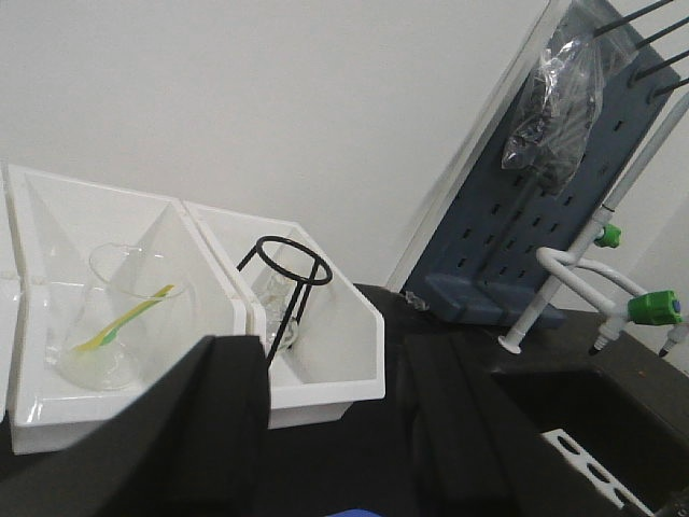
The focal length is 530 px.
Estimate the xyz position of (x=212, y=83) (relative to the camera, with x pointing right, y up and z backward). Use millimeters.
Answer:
(-124, 171, -575)

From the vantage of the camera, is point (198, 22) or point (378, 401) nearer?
point (198, 22)

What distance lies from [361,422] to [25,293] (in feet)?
1.161

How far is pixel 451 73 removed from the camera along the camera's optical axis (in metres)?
0.735

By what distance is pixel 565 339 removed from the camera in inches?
43.57

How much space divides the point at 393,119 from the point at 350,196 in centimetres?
12.5

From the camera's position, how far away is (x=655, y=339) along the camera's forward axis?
4.447 feet

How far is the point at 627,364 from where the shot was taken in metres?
1.150

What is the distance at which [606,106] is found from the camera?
2.990ft

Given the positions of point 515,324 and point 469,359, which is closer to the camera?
point 469,359

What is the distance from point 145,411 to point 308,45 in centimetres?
57.5

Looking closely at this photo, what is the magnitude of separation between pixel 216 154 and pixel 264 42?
0.453 ft

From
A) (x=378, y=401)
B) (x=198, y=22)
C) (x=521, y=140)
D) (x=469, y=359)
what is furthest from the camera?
(x=521, y=140)

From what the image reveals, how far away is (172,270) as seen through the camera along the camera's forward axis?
1.576ft

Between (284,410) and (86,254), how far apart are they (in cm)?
24.4

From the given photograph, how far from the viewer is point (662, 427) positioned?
0.952m

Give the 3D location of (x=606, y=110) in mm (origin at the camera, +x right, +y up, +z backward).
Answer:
(483, 227, -917)

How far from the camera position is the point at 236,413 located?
3.72 inches

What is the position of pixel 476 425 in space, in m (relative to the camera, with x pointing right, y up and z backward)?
(0.026, -0.033, -0.094)

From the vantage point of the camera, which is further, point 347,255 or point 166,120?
point 347,255

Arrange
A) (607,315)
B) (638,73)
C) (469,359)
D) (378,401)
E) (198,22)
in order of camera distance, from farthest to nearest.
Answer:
(638,73), (607,315), (378,401), (198,22), (469,359)

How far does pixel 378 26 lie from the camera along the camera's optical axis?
0.638 m

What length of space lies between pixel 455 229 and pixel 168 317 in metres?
0.564
